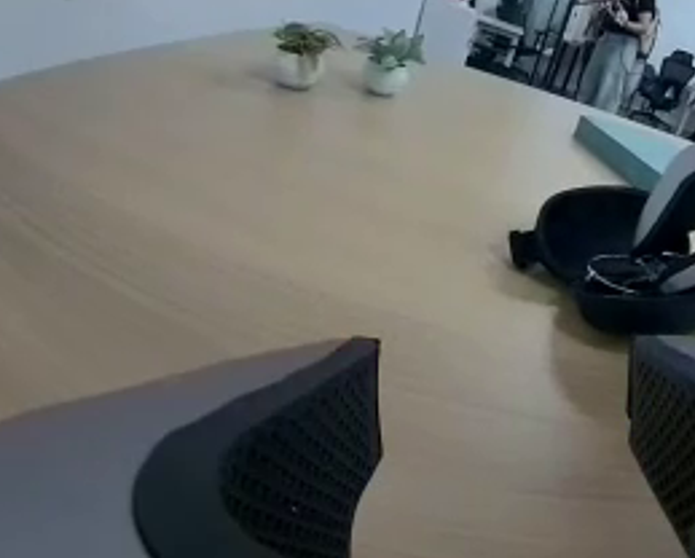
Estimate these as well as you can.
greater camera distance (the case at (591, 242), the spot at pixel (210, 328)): the case at (591, 242)
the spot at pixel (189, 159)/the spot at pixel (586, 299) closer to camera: the spot at pixel (586, 299)
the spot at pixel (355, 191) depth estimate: 12.4 inches
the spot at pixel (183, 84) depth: 16.6 inches
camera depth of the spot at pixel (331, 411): 3.5 inches
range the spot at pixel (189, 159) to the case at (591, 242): 12.3 inches
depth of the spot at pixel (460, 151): 16.1 inches
